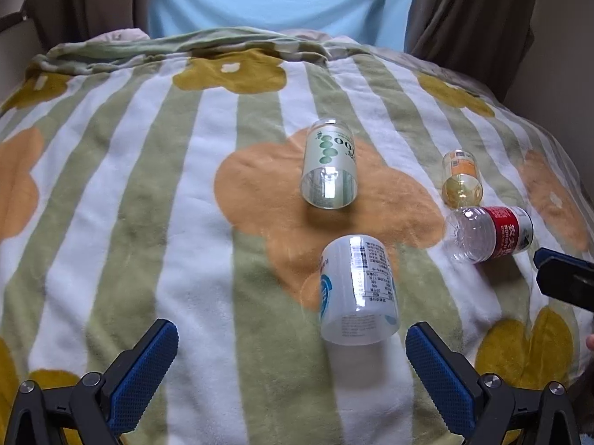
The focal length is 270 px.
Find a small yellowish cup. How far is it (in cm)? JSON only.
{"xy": [462, 179], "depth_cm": 30.0}
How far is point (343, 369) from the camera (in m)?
0.20
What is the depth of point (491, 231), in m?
0.23
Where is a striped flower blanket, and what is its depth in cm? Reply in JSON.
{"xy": [116, 222], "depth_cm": 25.5}
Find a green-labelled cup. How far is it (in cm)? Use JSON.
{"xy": [328, 170], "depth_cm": 26.3}
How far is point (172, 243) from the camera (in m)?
0.25
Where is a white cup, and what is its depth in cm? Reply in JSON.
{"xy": [357, 288], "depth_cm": 18.3}
